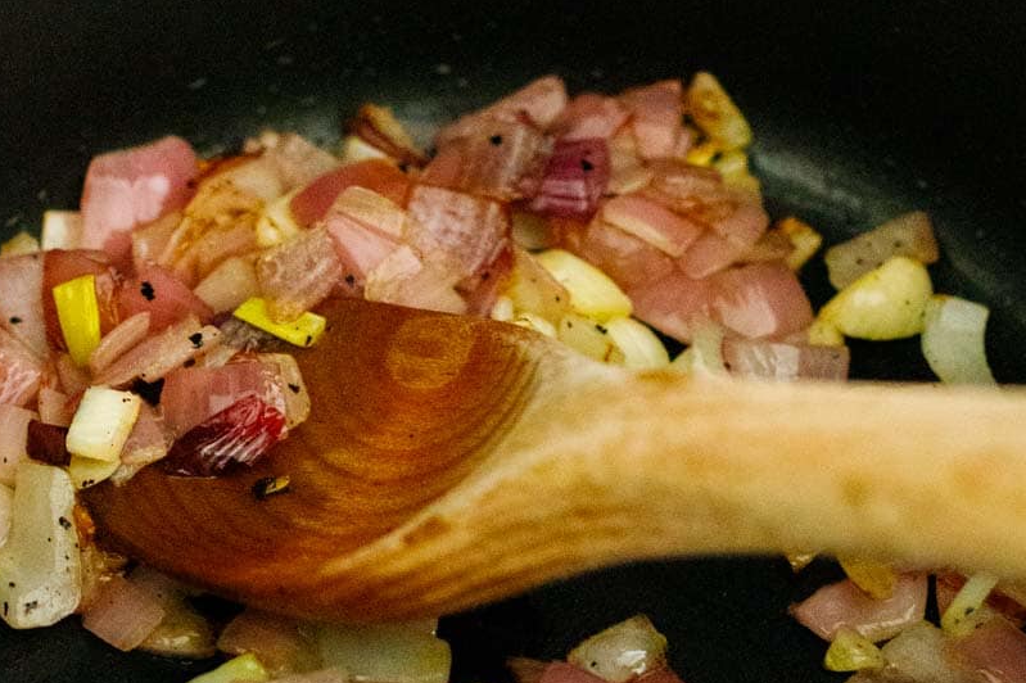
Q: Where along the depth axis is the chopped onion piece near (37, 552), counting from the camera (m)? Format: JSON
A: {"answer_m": 0.338}
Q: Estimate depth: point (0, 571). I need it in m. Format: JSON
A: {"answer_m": 0.340}
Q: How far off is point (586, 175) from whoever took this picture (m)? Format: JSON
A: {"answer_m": 0.373}
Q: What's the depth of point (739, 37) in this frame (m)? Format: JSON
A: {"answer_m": 0.382}
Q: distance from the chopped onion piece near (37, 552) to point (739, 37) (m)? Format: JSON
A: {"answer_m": 0.113}
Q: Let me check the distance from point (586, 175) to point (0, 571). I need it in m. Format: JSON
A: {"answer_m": 0.089}
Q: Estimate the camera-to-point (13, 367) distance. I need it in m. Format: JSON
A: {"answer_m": 0.351}
